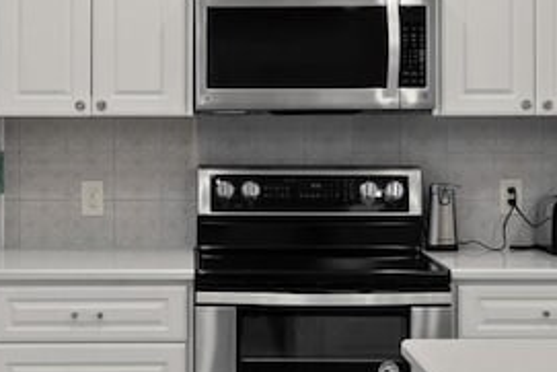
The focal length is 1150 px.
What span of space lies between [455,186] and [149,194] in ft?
3.47

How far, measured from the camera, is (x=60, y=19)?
11.8 feet

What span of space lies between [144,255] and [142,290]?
330mm

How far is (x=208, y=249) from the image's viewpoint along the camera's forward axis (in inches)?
149

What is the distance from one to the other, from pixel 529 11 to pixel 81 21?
4.70ft

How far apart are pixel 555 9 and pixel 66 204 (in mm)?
1755

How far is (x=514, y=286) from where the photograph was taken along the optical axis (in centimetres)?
350

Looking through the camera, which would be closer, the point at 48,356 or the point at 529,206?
the point at 48,356

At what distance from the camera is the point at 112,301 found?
3.40m

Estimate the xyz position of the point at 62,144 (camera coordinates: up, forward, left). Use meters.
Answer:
(0.14, 3.93, 0.75)

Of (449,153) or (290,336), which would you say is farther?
(449,153)

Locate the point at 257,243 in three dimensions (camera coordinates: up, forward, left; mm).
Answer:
(-189, 3824, 69)

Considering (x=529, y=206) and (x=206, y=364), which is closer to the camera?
(x=206, y=364)

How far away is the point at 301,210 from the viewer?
12.5ft

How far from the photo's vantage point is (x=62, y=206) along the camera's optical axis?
3.95m

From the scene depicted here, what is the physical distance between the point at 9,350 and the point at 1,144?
0.79m

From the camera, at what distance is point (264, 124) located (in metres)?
3.97

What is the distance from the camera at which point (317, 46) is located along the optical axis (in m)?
3.60

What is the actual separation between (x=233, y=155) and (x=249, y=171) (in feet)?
0.62

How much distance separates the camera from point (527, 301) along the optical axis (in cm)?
350

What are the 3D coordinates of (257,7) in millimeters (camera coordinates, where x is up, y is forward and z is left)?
(561, 3573, 64)
